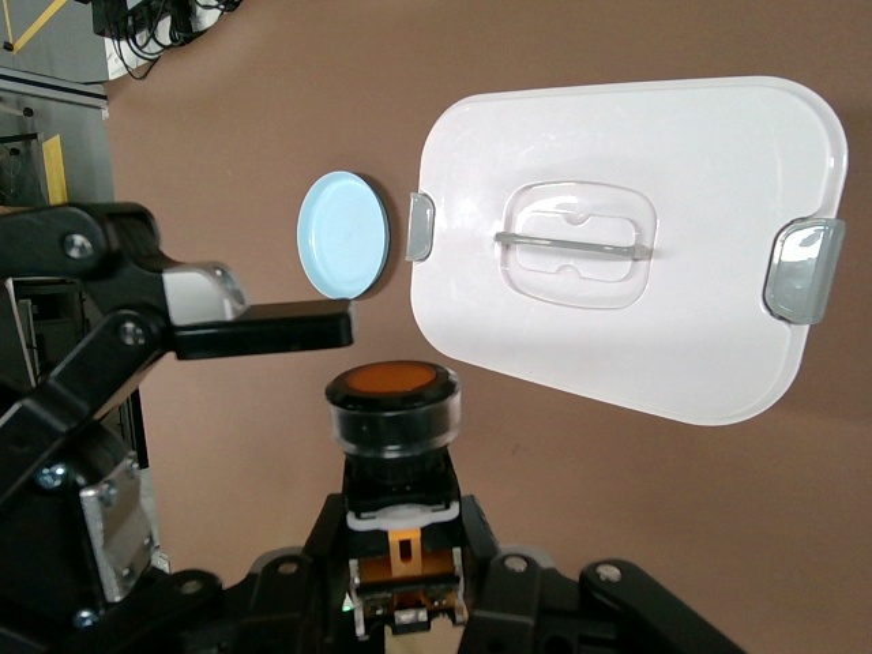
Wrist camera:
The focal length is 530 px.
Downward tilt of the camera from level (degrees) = 52
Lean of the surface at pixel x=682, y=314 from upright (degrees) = 89
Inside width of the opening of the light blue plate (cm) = 16
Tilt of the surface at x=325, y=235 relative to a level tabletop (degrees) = 1
